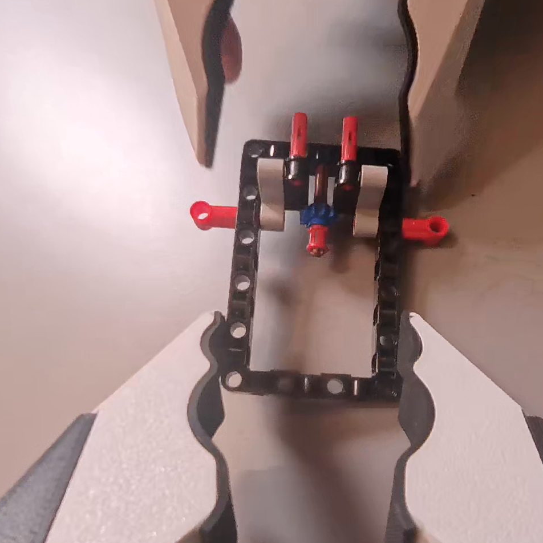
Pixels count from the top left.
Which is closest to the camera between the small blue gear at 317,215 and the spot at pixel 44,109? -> small blue gear at 317,215
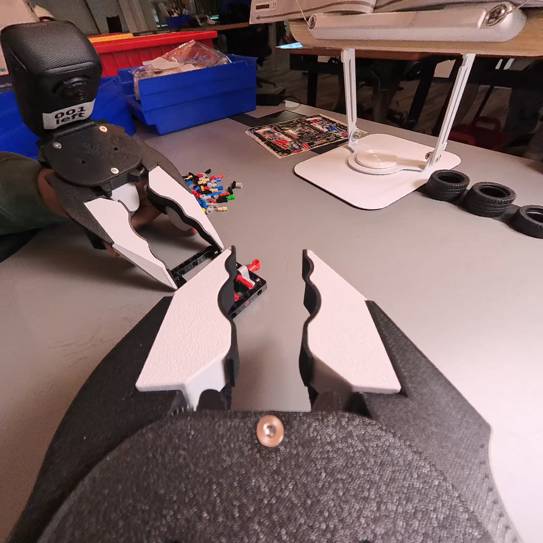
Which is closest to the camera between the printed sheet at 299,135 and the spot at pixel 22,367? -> spot at pixel 22,367
